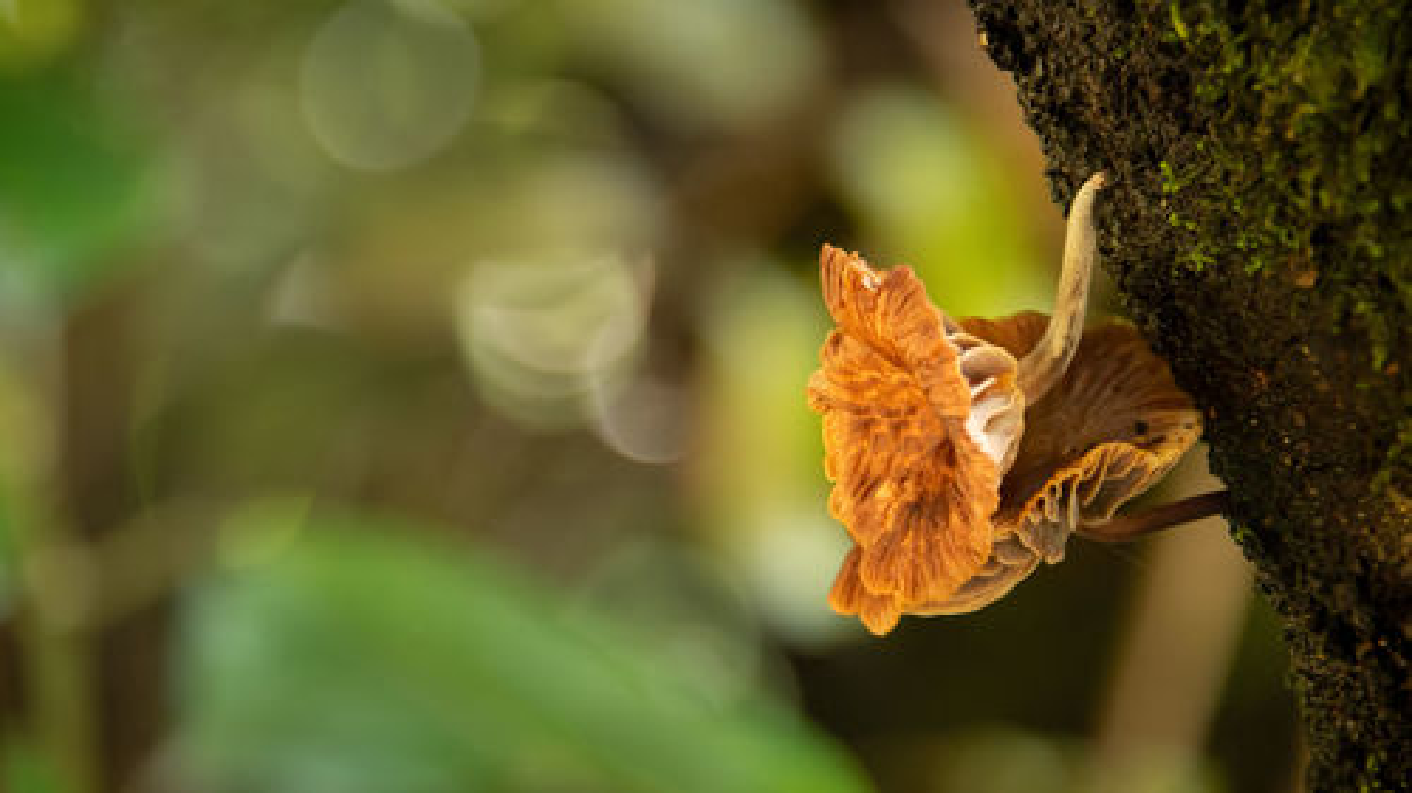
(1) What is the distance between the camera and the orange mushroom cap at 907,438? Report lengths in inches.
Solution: 7.5 in
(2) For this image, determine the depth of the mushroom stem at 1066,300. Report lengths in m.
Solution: 0.190 m
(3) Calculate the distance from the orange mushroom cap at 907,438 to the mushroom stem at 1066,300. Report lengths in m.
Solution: 0.018 m
